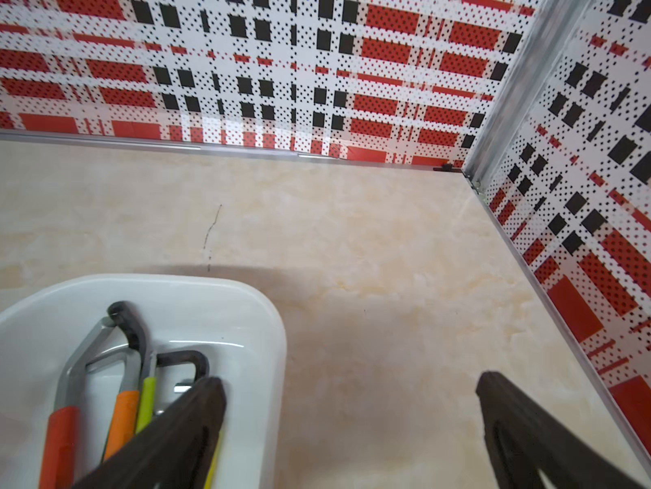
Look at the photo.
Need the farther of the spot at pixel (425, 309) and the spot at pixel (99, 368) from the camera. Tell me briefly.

The spot at pixel (425, 309) is further.

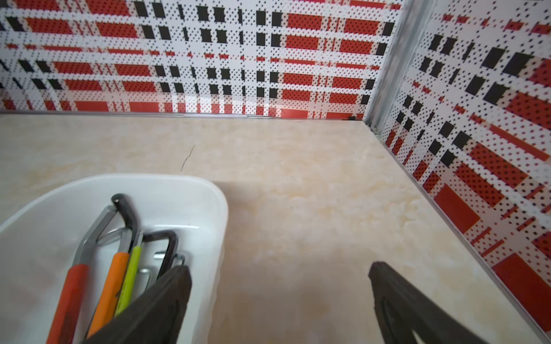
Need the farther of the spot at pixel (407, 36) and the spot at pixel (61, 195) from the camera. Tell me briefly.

The spot at pixel (407, 36) is further.

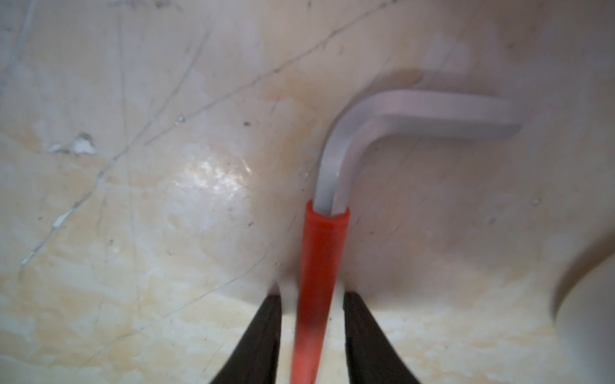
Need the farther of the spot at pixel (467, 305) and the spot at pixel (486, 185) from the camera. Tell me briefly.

The spot at pixel (467, 305) is further.

